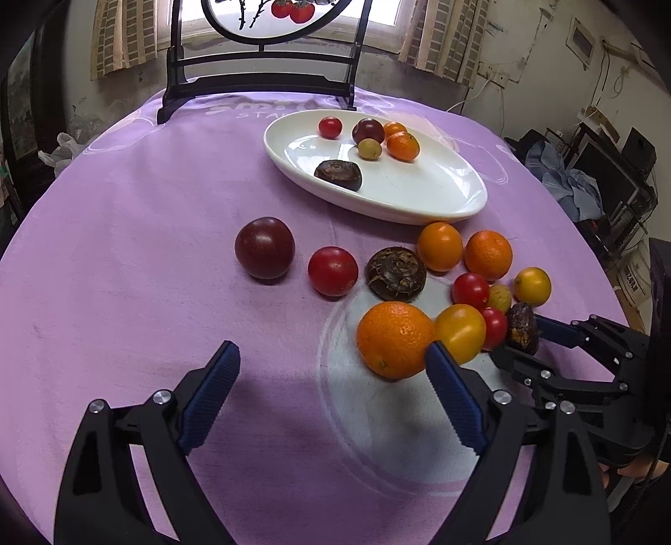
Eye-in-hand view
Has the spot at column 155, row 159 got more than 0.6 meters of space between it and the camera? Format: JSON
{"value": false}
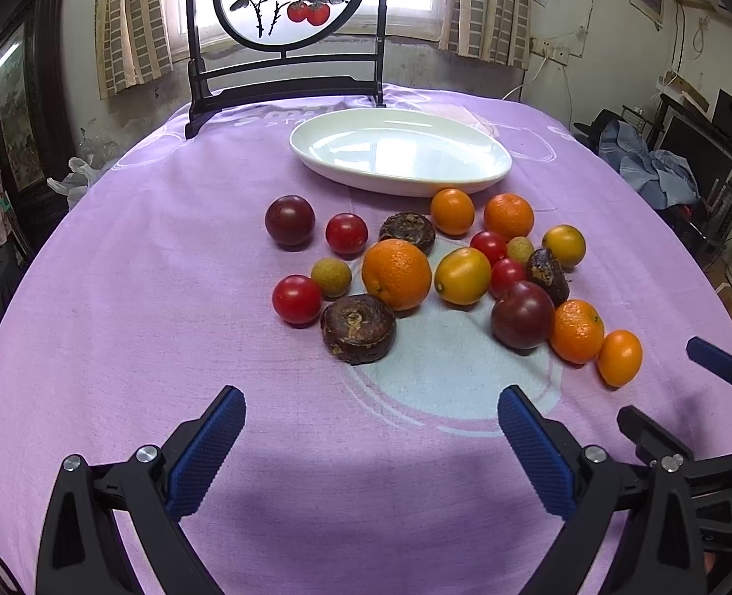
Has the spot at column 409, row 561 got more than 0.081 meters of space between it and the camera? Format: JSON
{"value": true}
